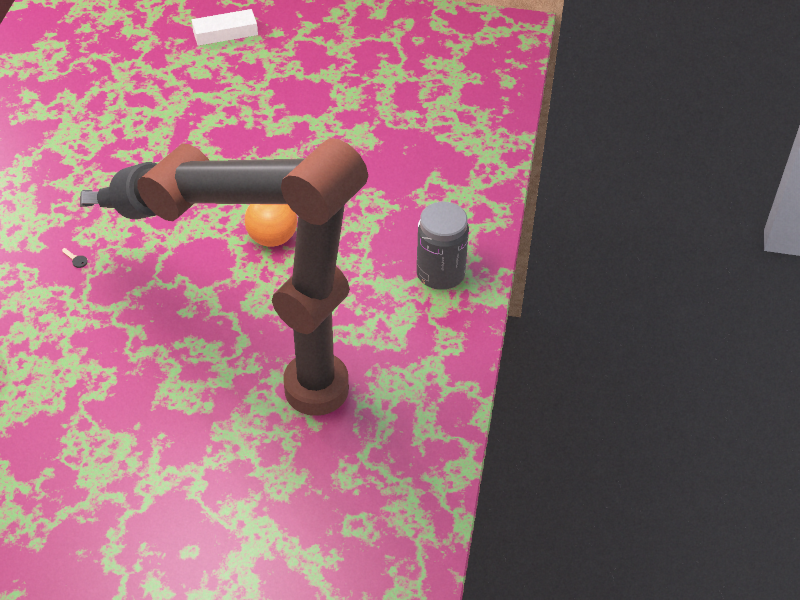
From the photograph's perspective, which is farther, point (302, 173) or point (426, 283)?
point (426, 283)

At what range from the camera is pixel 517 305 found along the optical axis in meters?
2.841

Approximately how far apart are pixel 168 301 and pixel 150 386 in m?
0.147

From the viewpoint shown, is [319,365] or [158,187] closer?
[158,187]

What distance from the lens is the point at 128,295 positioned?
1809mm

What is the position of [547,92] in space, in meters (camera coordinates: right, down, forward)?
(0.271, -0.382, 2.367)

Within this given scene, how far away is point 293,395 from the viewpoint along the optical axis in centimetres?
166.4

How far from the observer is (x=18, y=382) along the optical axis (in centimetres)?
171.0

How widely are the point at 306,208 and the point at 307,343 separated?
26.6 centimetres

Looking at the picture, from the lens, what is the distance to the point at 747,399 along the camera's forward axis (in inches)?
107.71

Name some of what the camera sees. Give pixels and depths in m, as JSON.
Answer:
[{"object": "jar", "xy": [442, 245], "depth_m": 1.746}]

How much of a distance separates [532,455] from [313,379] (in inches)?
42.68

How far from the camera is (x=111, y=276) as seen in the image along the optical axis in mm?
1831

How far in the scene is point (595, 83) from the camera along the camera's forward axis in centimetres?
338.1

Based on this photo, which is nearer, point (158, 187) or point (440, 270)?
point (158, 187)

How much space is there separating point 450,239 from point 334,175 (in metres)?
0.415

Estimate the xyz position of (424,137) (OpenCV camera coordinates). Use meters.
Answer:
(0.039, -0.256, 2.024)

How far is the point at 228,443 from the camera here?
1.653m
